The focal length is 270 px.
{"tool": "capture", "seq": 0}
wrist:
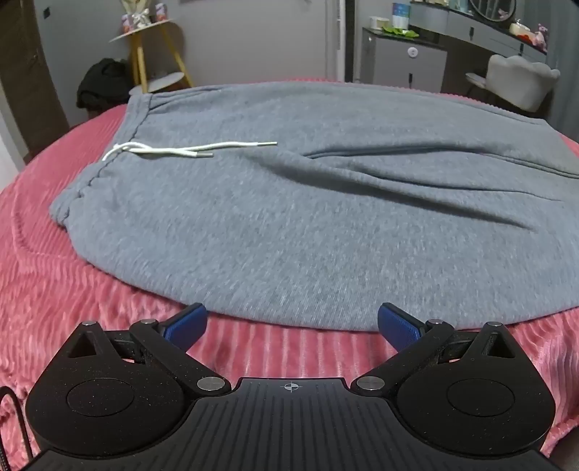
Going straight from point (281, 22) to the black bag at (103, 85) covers 1232mm.
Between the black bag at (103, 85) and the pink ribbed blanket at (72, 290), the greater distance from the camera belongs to the black bag.
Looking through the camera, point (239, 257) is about 235mm away.
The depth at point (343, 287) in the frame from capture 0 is 215mm.
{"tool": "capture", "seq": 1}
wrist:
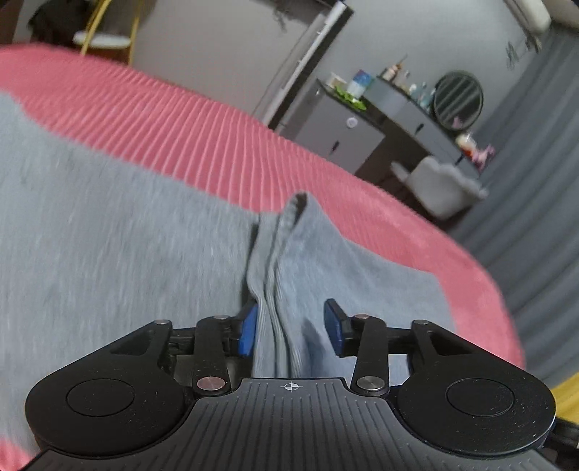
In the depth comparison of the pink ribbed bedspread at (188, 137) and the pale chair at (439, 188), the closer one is the pink ribbed bedspread.
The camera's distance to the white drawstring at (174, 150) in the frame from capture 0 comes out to 321mm.
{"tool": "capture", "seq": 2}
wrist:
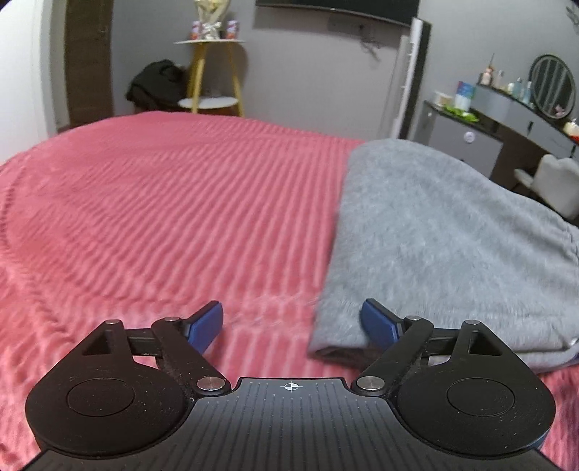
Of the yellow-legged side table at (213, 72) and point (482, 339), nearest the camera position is point (482, 339).
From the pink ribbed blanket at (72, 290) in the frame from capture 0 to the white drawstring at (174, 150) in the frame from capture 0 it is 215mm.
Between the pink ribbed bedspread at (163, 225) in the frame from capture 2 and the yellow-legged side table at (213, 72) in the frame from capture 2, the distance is 1852mm.
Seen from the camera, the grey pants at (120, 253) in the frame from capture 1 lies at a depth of 159mm.
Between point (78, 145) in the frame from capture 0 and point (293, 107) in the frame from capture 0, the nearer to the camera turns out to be point (293, 107) in the frame from capture 0.
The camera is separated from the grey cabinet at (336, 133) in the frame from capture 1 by 1340mm.
